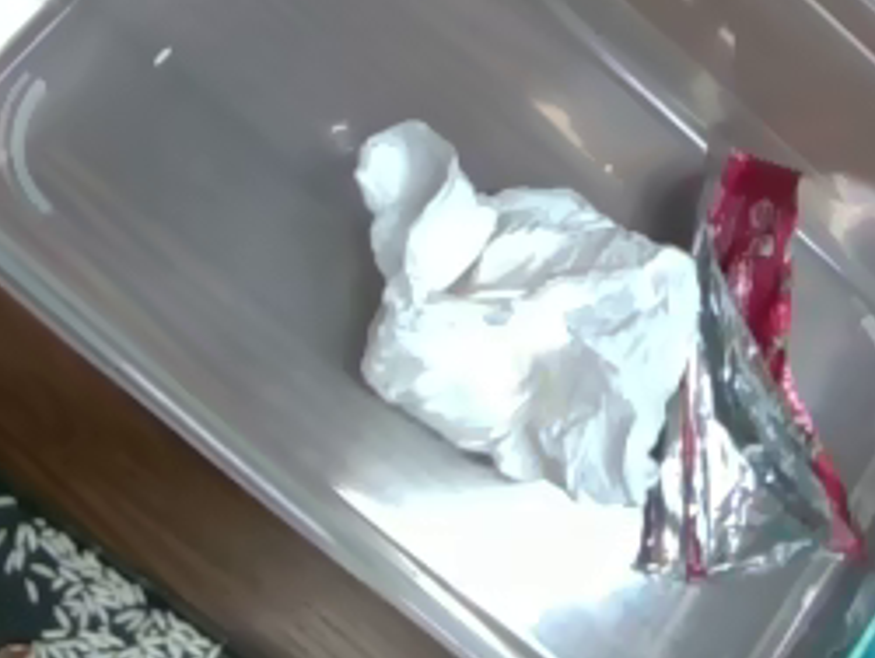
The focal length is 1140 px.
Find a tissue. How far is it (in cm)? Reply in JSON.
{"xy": [509, 320], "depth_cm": 31.2}
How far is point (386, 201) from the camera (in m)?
0.306
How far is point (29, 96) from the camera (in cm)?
32.5
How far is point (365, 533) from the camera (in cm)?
33.1
